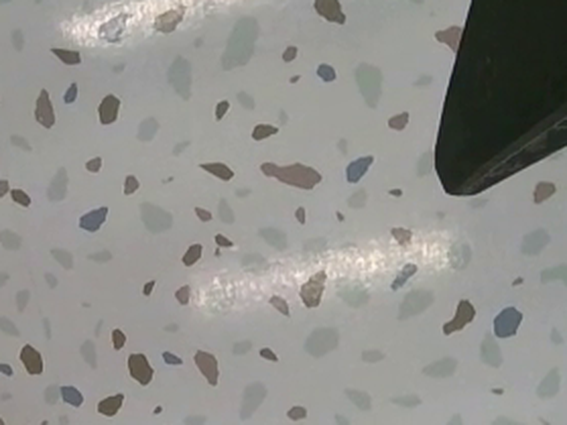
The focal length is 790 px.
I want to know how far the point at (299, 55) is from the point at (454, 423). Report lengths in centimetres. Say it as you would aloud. Twenty centimetres.
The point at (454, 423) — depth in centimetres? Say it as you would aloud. Forty-one centimetres.
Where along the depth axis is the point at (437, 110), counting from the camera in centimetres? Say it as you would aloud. Forty centimetres.
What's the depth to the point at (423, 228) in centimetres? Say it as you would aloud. Forty centimetres.
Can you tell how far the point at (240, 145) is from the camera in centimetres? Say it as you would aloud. Forty-two centimetres.
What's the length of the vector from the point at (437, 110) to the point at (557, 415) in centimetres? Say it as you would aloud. Sixteen centimetres.
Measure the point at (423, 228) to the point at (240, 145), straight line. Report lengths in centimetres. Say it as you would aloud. Ten centimetres.
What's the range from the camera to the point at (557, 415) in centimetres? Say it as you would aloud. Forty centimetres.
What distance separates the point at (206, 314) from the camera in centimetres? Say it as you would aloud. Forty-three centimetres.
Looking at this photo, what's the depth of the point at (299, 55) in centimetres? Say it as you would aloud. Forty-one centimetres.
